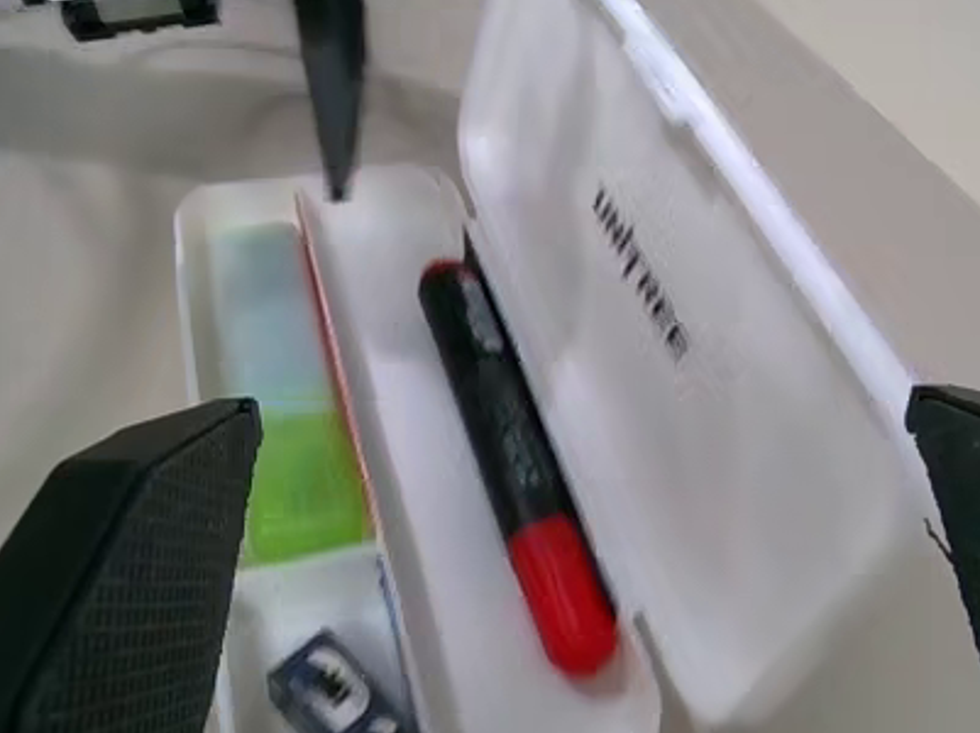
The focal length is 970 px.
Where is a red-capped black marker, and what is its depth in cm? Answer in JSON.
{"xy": [570, 604], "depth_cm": 20.6}
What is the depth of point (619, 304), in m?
0.22
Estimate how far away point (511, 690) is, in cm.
19.9
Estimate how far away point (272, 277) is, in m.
0.28
